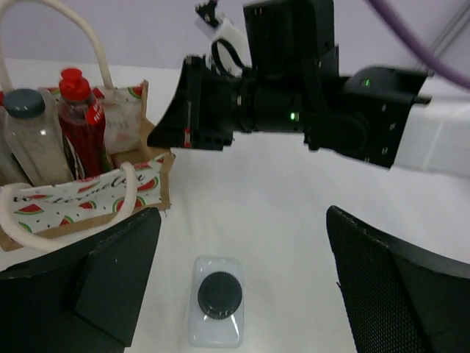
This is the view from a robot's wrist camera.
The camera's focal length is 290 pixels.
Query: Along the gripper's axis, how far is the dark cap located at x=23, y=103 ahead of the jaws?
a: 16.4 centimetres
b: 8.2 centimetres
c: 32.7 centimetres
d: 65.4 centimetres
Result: a
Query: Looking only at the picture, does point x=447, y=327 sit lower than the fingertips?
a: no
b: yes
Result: b
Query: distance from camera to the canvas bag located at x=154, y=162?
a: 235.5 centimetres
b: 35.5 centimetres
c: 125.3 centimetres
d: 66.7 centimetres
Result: b
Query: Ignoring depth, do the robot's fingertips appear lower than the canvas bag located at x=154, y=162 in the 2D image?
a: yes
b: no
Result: a
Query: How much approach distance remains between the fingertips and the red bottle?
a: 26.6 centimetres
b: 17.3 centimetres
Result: b
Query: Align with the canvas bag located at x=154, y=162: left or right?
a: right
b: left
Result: b
